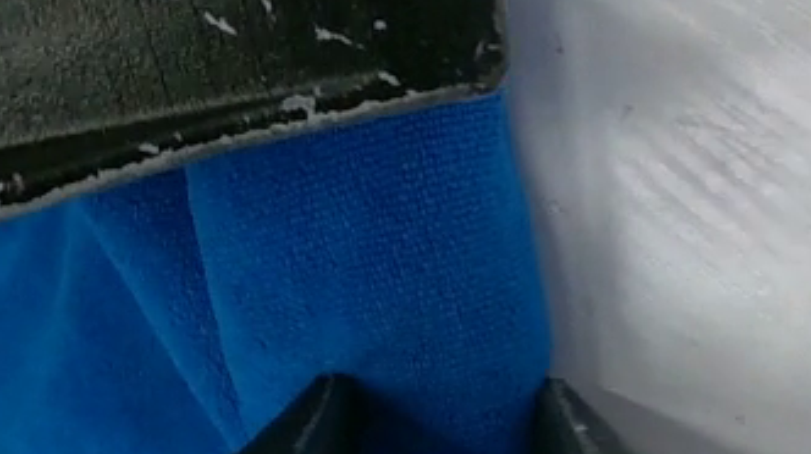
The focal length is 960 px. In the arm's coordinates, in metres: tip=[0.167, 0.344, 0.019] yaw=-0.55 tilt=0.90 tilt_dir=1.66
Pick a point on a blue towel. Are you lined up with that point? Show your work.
Blue towel: pixel (335, 247)
Going straight down, the gripper lands at: (443, 401)
Gap right in the image ≈ -0.005 m
Gap up in the image ≈ 0.025 m
Image right, in the arm's axes = (cos(yaw), sin(yaw)) = (cos(-0.55), sin(-0.55)) = (0.853, -0.523)
Image up, in the arm's axes = (-sin(yaw), cos(yaw)) = (0.523, 0.853)
Move = gap right × image right + gap up × image up = -0.005 × (0.853, -0.523) + 0.025 × (0.523, 0.853) = (0.009, 0.024) m
Target = tip + move = (0.167, 0.344) + (0.009, 0.024) = (0.176, 0.368) m
Distance to move = √(0.009² + 0.024²) = 0.026 m
Lined up (within 0.02 m)? 0.026 ≥ 0.02, so no
